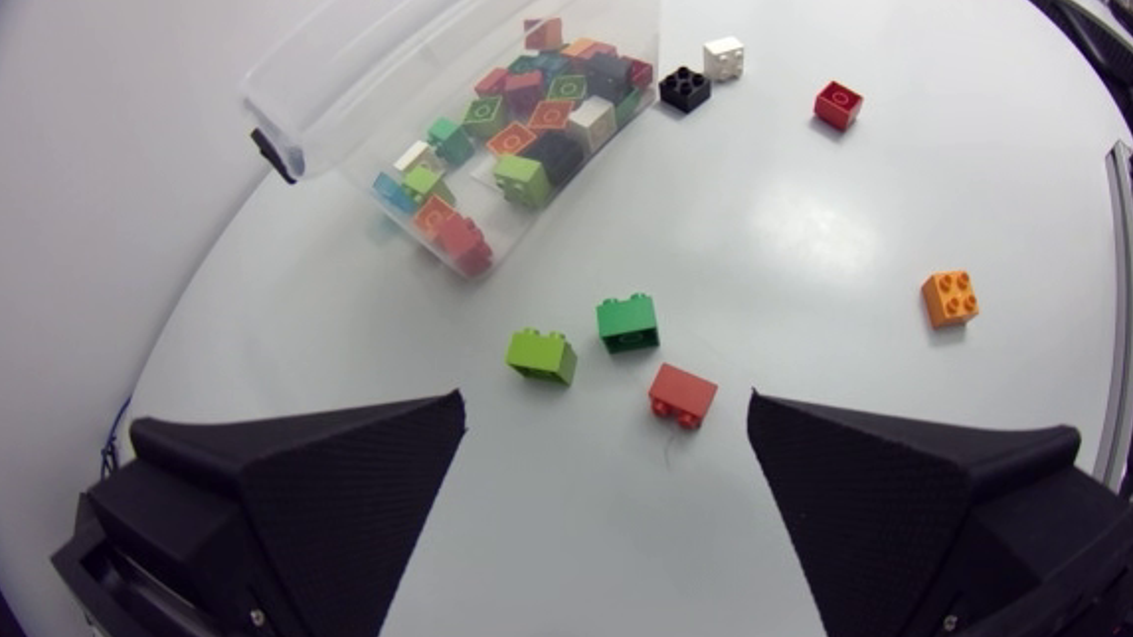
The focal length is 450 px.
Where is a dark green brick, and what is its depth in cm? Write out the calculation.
Pixel: (627, 321)
Edges: (597, 327), (655, 318)
Apparent size = √((655 − 597)² + (327 − 318)²) = 59 px
Physical size ≈ 3.2 cm
Distance = focal length × physical size ÷ apparent size = 450 × 3.2 ÷ 59 = 24.4 cm
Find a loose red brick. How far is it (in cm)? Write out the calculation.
Pixel: (681, 394)
Edges: (650, 385), (709, 409)
Apparent size = √((709 − 650)² + (409 − 385)²) = 64 px
Physical size ≈ 3.3 cm
Distance = focal length × physical size ÷ apparent size = 450 × 3.3 ÷ 64 = 23.2 cm
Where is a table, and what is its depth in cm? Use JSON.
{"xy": [809, 351], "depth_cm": 24.9}
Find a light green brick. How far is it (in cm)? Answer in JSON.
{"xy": [540, 355], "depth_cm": 24.4}
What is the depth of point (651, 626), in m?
0.196
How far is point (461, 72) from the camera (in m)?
0.187
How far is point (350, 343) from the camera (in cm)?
30.7
